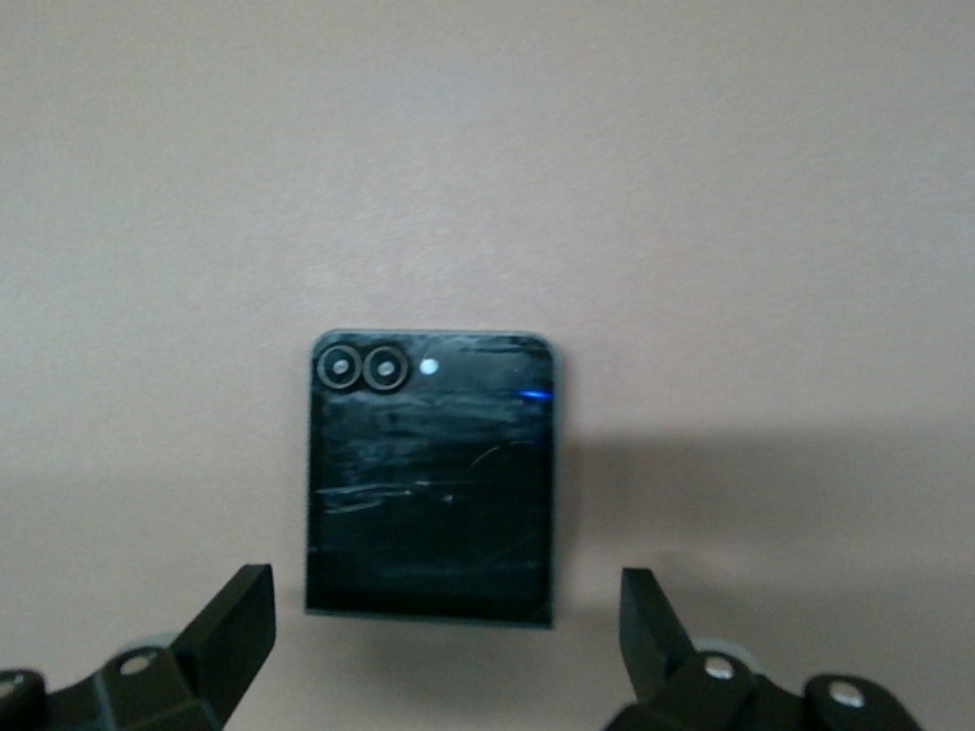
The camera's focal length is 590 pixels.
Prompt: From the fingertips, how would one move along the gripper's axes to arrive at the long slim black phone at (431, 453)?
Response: Left by 0.6 cm, up by 3.6 cm and forward by 0.4 cm.

